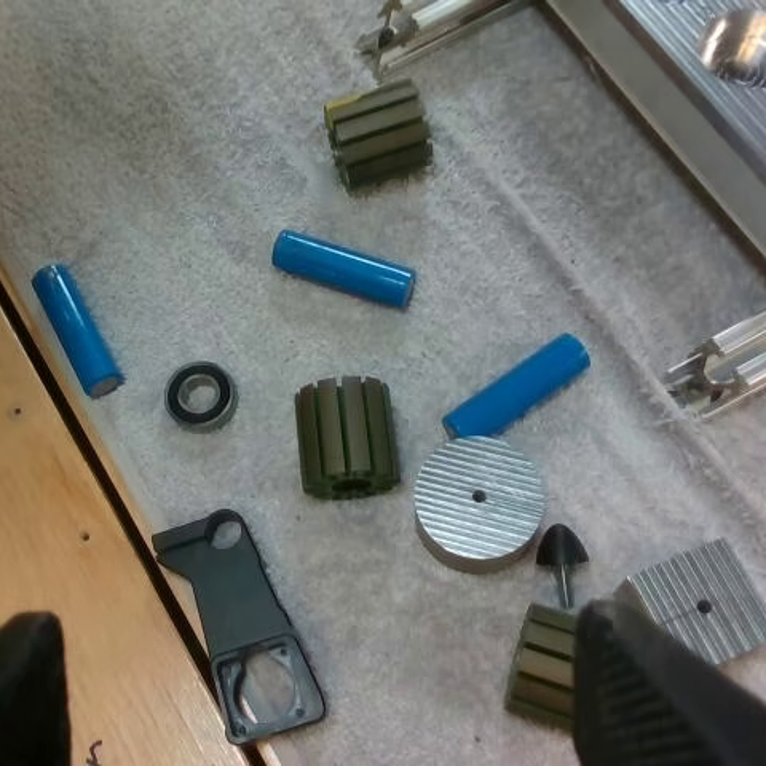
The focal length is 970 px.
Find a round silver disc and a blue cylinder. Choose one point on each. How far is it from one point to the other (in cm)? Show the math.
Round silver disc: pixel (481, 498), depth ≈ 38.1 cm
Blue cylinder: pixel (331, 264), depth ≈ 43.6 cm
Difference in the image plane ≈ 11.4 cm
Depth difference = 43.6 − 38.1 = 5.5 cm
Distance = √(difference in the image plane² + depth difference²) = √(11.4² + 5.5²) = 12.7 cm
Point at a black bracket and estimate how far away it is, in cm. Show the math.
Pixel: (211, 551)
Edges: (197, 520), (280, 731)
Size in pixels = √((280 − 197)² + (731 − 520)²) = 227 px
Physical size ≈ 8.9 cm
Distance from the camera = focal length × physical size ÷ size in pixels = 970 × 8.9 ÷ 227 = 38.0 cm
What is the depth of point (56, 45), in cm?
52.2
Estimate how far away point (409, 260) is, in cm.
44.8
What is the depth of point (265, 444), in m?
0.424
